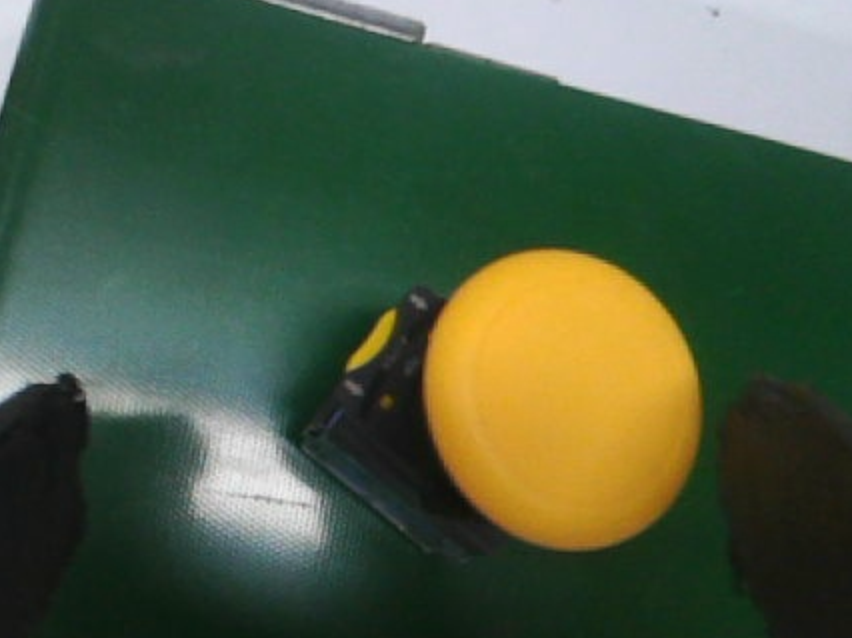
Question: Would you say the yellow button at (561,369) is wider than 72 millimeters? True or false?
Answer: False

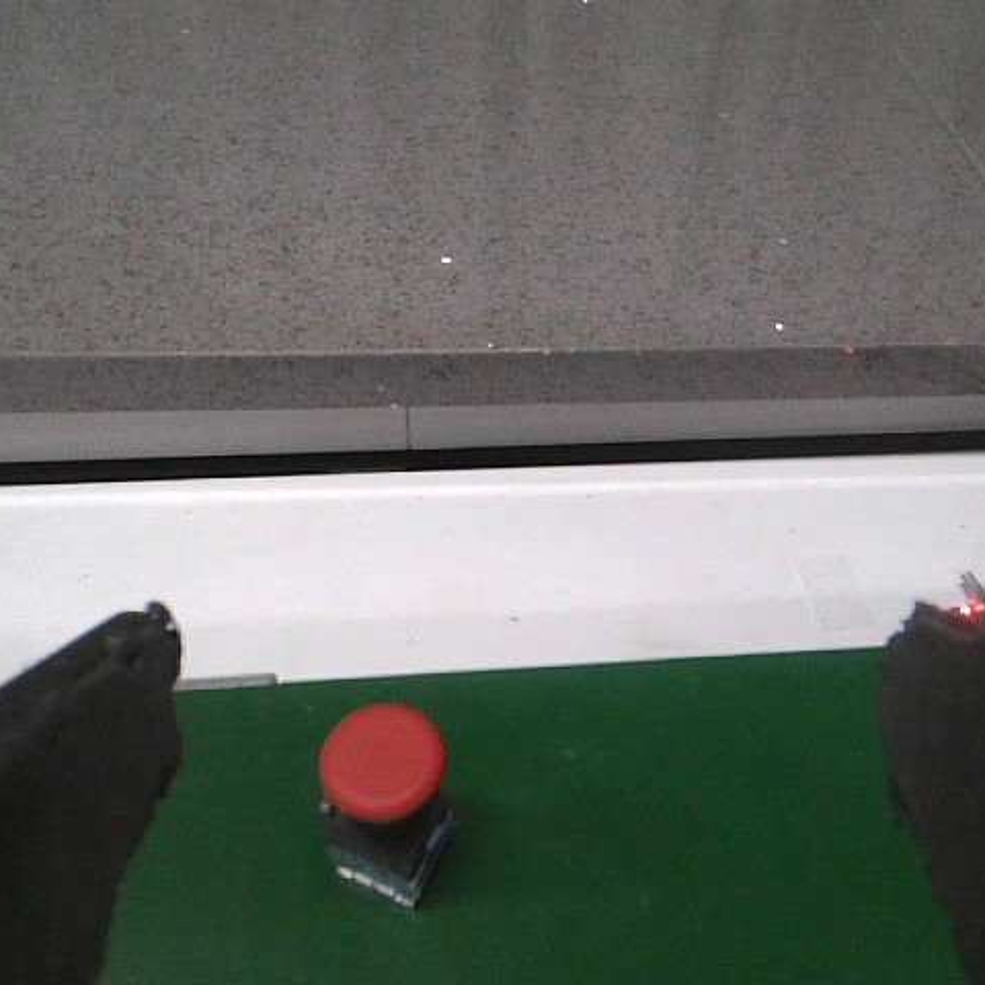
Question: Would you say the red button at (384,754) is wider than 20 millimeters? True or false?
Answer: True

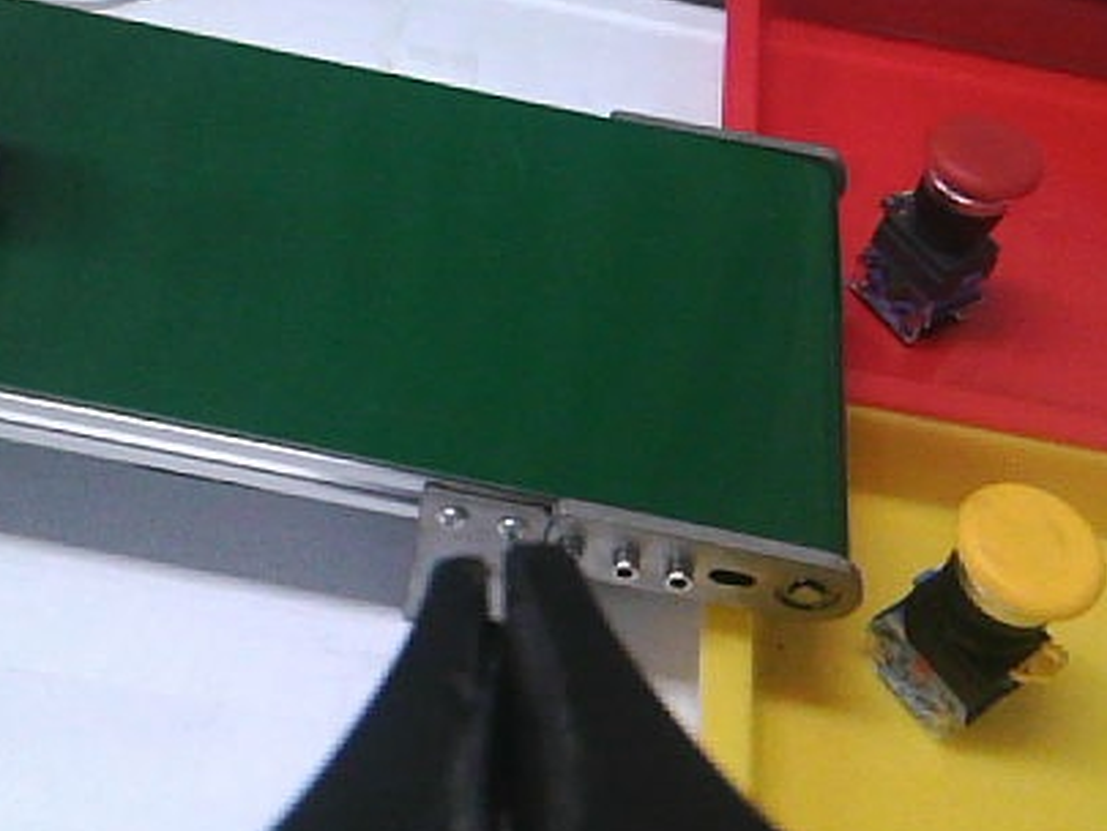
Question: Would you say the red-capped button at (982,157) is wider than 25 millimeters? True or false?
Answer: True

